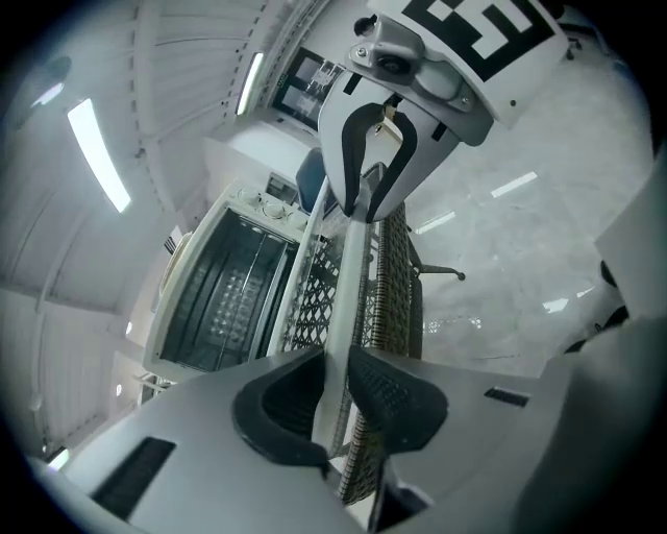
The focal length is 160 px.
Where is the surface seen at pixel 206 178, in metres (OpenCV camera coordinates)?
(-2.846, -1.987, 2.663)

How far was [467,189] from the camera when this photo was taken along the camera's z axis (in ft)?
2.443

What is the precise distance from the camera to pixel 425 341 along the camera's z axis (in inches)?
28.33

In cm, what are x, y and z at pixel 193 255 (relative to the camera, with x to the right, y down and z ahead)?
(-27.8, -2.5, 24.9)

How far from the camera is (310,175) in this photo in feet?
2.997

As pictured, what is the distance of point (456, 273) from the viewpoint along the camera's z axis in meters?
0.636

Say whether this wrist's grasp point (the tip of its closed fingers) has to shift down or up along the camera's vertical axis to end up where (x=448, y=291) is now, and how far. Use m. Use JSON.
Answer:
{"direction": "down", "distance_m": 0.069}

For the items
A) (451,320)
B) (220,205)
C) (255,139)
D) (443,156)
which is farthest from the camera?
(255,139)

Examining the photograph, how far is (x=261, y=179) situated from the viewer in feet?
9.167

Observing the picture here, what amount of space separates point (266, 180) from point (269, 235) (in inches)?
126.96

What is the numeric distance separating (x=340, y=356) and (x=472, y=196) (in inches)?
44.20

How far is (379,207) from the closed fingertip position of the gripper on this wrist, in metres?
0.112

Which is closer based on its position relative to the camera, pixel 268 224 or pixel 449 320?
pixel 268 224

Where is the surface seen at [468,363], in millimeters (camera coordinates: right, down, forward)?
(584, 418, 502)

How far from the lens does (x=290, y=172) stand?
2817mm

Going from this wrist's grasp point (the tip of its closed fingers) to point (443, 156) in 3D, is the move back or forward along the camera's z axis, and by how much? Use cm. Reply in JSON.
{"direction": "back", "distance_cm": 2.3}

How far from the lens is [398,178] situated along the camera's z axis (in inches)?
4.24

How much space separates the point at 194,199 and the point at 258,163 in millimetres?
1743

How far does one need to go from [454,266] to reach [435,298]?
0.203 meters

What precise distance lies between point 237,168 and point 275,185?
2.898ft

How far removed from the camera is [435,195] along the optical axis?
94.5 cm

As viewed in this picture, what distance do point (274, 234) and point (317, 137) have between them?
4837mm

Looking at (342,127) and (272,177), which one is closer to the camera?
(342,127)

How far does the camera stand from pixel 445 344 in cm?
63.0

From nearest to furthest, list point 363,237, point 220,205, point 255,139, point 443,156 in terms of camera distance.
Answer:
point 443,156
point 363,237
point 220,205
point 255,139

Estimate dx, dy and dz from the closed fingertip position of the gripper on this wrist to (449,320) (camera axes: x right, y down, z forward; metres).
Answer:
(0.561, 0.208, 0.549)

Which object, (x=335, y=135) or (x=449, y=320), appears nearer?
(x=335, y=135)
